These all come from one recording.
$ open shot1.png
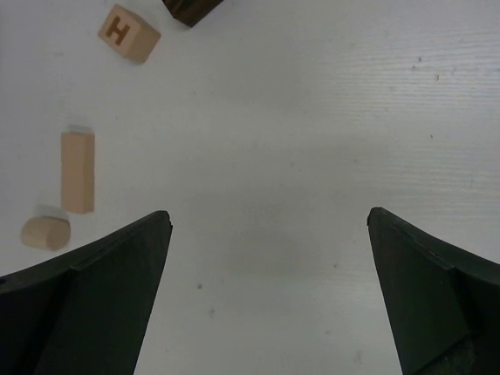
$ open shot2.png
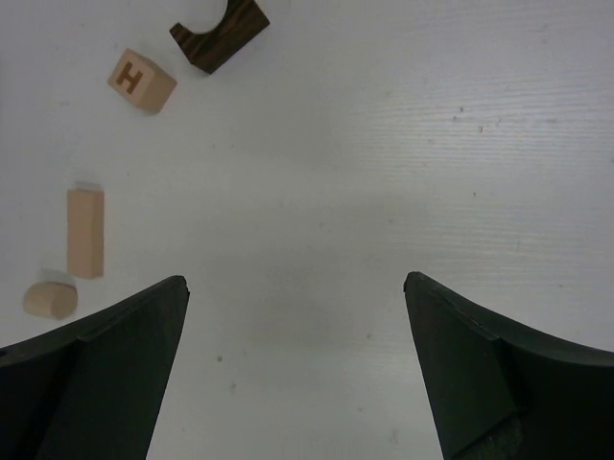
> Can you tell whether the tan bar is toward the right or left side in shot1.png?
Left
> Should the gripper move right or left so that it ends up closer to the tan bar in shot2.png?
Left
